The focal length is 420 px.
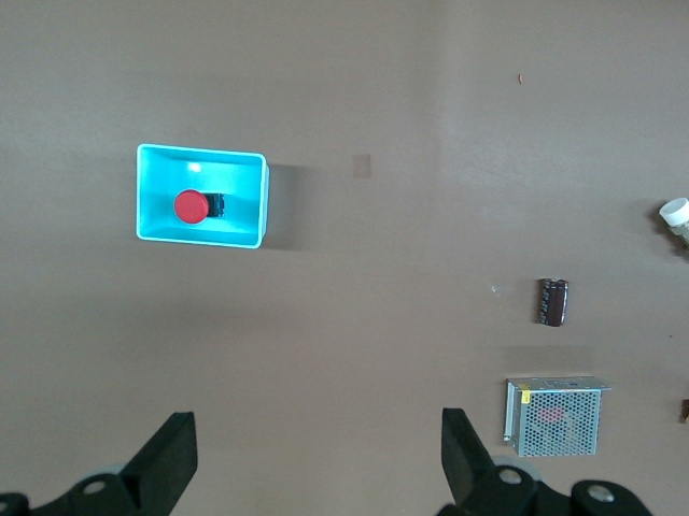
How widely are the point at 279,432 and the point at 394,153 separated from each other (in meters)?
0.427

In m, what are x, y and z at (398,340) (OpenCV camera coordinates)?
(0.072, 0.109, 0.586)

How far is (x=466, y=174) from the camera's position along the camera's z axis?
0.551 meters

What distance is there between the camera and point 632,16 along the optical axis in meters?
0.522

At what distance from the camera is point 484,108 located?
537 millimetres

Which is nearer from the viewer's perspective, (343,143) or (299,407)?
(343,143)

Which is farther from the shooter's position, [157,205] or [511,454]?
[511,454]

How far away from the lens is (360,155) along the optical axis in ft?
1.785

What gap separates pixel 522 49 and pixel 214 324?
0.543 m

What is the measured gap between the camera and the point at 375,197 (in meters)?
0.553

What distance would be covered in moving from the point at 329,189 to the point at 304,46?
0.181 m

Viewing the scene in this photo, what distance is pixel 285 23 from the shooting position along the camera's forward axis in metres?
0.516

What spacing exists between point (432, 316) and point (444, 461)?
1.452 feet

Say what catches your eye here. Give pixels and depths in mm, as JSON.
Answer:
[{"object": "cyan bin", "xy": [200, 154], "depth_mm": 492}]

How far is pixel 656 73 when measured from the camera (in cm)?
53.4

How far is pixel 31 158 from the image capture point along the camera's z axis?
21.12 inches

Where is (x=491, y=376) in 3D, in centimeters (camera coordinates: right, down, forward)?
(20.6, 16.4, 59.8)
